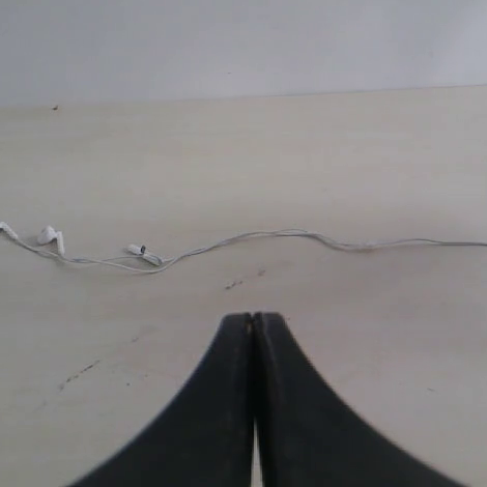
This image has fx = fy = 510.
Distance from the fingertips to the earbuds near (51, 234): 14.8 inches.
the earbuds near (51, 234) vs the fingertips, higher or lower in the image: Higher.
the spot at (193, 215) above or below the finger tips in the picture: Above.
